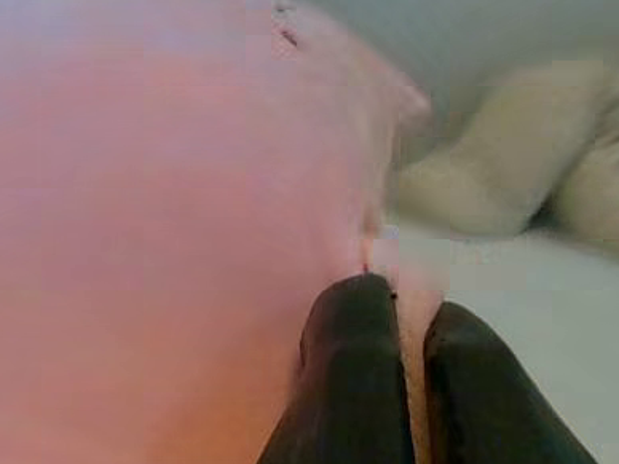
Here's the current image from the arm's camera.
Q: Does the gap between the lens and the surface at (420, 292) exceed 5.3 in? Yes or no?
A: No
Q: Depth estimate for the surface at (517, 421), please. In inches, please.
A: 2.5 in
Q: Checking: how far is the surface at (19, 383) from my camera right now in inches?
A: 3.8 in
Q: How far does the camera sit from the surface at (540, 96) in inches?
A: 36.3 in
